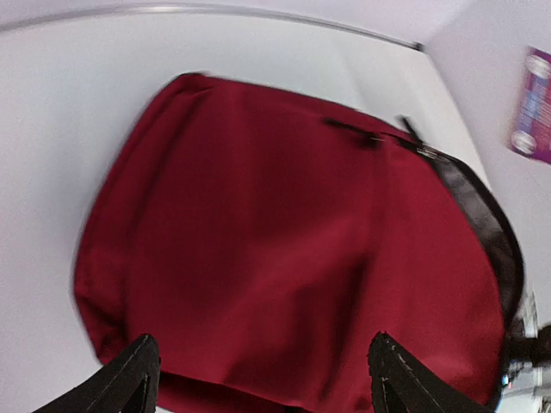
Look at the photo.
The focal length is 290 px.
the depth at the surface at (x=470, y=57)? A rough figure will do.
569 mm
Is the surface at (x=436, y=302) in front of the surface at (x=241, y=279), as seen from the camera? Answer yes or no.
No
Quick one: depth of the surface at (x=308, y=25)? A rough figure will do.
479 mm
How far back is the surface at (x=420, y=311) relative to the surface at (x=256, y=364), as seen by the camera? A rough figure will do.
31 mm
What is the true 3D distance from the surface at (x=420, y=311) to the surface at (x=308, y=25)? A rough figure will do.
504 mm
